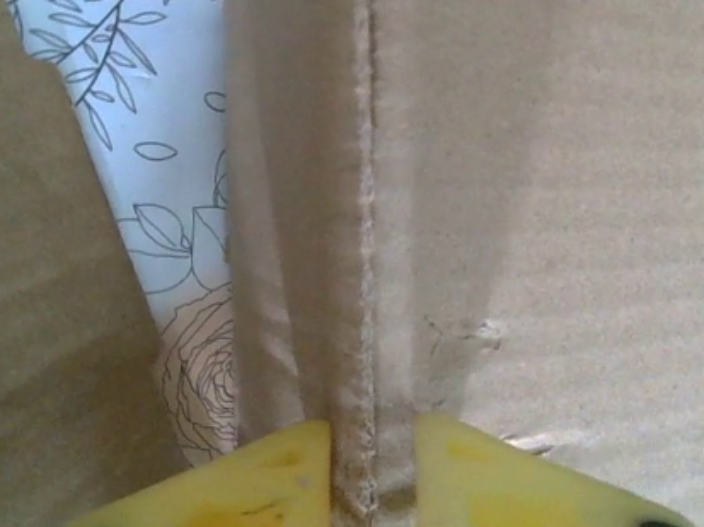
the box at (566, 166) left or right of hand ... right
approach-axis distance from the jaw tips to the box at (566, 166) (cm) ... 3.3
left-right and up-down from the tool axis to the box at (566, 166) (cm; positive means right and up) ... 3.2, 3.0
